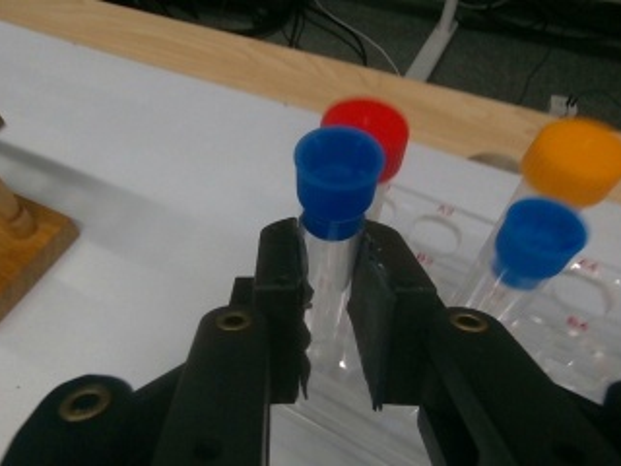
**Question:** how far is it pixel x=542, y=167 to pixel x=65, y=74
Give it in inches. Answer in a sentence.
**Answer:** My estimate is 13.6 inches.

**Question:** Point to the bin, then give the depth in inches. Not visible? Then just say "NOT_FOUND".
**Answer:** NOT_FOUND

**Question:** For this image, determine the depth of the orange-capped tube. Give it in inches. Tell me briefly. Not visible? Then just say "NOT_FOUND".
**Answer:** Somewhere near 4.0 inches.

**Question:** Which sits further from the lens, the red-capped tube or pixel x=90, y=266? Answer in a sentence. Not visible? Then just say "NOT_FOUND".
**Answer:** That's pixel x=90, y=266.

